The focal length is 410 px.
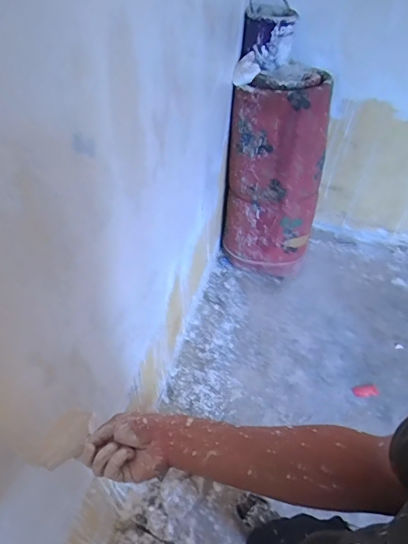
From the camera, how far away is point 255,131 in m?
1.534

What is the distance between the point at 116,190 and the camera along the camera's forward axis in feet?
2.606

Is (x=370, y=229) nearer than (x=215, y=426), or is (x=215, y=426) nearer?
(x=215, y=426)

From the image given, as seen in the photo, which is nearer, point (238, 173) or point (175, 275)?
point (175, 275)

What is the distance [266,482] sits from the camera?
1.492 feet

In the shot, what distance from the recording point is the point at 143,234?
1007 millimetres

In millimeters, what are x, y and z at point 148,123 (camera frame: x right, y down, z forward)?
(-119, -321, 896)

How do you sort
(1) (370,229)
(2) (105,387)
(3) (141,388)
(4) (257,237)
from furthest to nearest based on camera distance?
1. (1) (370,229)
2. (4) (257,237)
3. (3) (141,388)
4. (2) (105,387)

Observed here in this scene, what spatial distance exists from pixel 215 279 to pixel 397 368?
0.854 metres

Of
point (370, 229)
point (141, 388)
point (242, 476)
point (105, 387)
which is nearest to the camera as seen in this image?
point (242, 476)

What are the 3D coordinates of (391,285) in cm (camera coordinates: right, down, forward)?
(88.1, 6.4, 194.6)

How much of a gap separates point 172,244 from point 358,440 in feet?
2.946

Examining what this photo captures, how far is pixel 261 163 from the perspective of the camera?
62.86 inches

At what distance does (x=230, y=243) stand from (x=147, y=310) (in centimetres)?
90.8

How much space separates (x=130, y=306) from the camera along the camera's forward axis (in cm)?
99.5

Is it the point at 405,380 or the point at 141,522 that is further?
the point at 405,380

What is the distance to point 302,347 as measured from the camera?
5.648 ft

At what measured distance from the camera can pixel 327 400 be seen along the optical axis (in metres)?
1.498

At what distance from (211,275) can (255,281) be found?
0.210 metres

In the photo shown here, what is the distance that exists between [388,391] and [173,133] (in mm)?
1188

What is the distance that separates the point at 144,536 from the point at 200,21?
1.442 m

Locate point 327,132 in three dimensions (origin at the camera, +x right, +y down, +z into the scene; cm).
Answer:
(51.9, -58.7, 174.1)

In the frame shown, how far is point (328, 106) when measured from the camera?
5.790 feet
